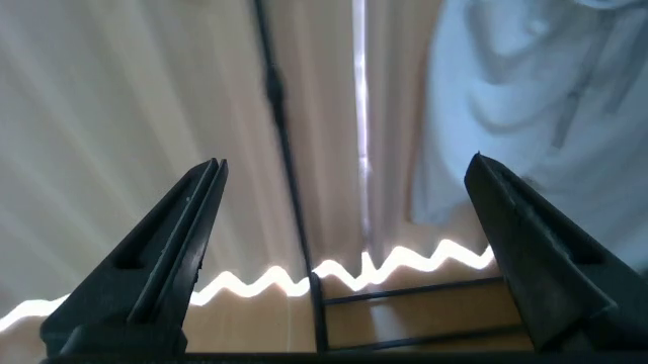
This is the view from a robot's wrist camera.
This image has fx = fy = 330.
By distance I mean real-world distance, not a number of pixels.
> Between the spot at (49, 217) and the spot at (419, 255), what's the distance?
Around 111.4 cm
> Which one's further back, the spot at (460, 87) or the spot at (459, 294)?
The spot at (459, 294)
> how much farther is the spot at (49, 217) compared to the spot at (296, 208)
Around 22.7 cm
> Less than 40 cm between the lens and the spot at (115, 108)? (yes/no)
No
